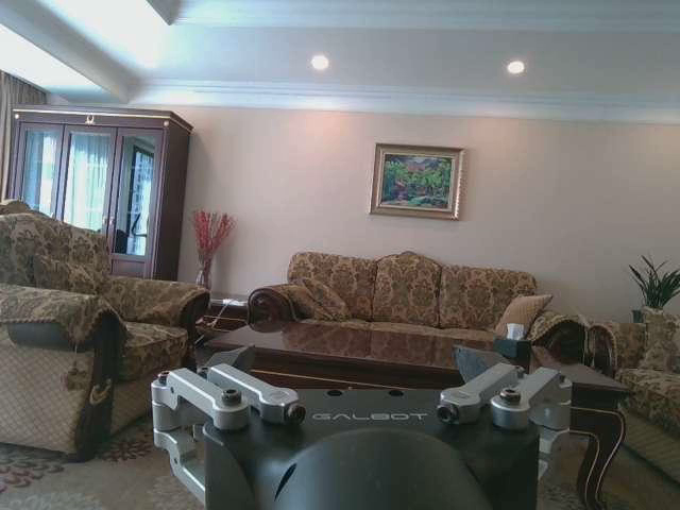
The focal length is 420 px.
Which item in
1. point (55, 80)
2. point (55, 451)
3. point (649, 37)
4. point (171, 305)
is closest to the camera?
point (55, 451)

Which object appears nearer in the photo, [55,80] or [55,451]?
[55,451]

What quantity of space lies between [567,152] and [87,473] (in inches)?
156.94

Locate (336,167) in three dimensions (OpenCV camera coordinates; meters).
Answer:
(0.012, -0.835, 3.834)

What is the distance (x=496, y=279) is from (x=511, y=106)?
1.58 m

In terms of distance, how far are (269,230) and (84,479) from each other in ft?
8.62

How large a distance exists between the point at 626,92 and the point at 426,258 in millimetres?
2183

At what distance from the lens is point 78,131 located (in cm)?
371.0

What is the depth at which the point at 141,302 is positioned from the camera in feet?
8.00

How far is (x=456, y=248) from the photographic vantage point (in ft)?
12.08

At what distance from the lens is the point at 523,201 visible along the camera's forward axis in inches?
142.40

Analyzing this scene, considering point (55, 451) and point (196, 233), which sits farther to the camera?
point (196, 233)

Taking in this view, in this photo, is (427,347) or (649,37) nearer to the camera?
(427,347)

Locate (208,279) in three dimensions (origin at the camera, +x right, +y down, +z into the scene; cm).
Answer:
(-115.4, 20.1, 380.7)

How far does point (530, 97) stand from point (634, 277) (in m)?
1.78

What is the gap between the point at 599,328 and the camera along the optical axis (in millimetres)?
2500

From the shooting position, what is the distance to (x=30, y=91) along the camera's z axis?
398.4 cm

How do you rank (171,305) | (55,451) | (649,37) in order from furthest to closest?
(649,37), (171,305), (55,451)

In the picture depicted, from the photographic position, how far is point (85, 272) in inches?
89.16

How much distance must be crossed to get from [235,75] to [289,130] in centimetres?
69.4

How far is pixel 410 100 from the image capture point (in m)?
3.77

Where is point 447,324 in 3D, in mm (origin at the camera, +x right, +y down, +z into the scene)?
(898, 531, 3311)

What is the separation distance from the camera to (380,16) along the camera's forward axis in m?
2.83
